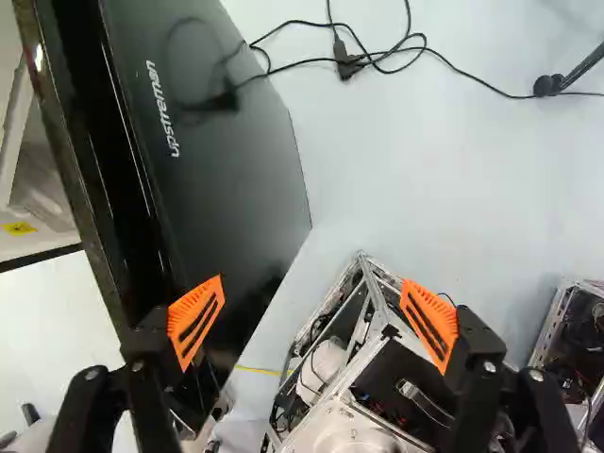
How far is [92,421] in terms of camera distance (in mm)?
85

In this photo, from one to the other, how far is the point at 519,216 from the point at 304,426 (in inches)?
39.99

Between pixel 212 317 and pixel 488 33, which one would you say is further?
pixel 488 33

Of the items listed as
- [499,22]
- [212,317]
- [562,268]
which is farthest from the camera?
[562,268]

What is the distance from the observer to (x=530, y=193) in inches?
32.88

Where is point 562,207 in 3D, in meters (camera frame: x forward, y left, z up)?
(0.833, -0.957, 0.108)

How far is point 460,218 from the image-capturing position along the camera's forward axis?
2.876 feet

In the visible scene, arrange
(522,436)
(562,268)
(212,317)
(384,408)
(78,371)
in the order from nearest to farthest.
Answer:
(522,436), (212,317), (384,408), (562,268), (78,371)

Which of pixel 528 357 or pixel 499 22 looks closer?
pixel 499 22

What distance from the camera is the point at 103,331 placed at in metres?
1.116

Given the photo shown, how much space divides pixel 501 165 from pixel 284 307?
1.026 meters

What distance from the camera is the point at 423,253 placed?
914mm

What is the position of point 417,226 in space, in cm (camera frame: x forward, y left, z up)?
(89.6, -42.3, 3.8)

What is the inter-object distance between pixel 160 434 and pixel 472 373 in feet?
0.428

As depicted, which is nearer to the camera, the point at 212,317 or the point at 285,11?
the point at 212,317

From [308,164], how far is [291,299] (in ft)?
1.902

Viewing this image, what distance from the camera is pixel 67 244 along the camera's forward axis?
0.361m

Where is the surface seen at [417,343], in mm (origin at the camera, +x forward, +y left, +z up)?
(394, -187, -188)

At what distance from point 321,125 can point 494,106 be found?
618 millimetres

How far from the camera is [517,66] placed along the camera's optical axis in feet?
2.484

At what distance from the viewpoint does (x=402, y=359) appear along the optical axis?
0.423 metres

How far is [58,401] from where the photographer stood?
1265 millimetres

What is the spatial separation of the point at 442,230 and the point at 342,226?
39.3 cm
